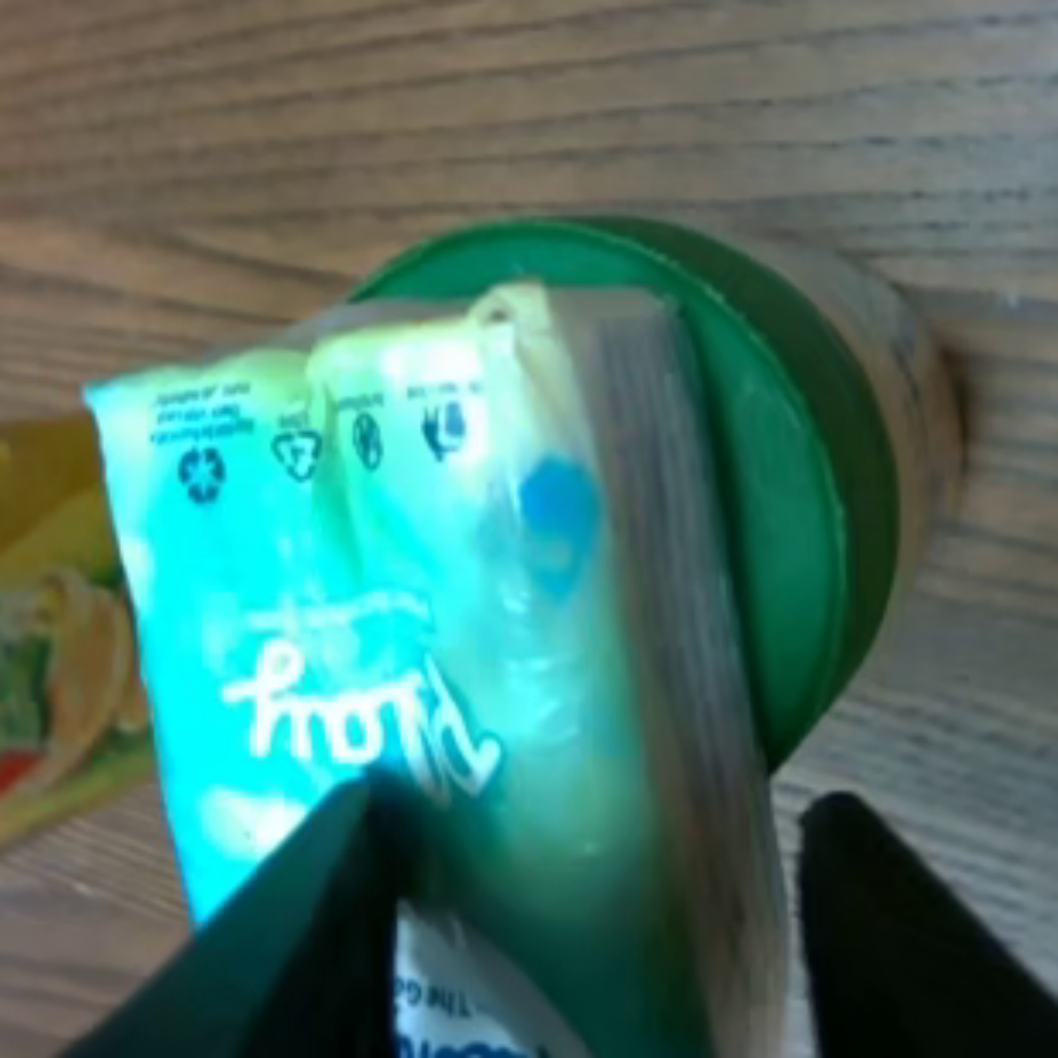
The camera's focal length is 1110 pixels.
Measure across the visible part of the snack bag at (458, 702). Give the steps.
Real span ≈ 5.1 cm
Edges: (161, 759), (737, 650)
Span in the image = sqrt((737 - 161)^2 + (759 - 650)^2) = 586 px
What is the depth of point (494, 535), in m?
0.082
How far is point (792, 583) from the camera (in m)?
0.101
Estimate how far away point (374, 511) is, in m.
0.086
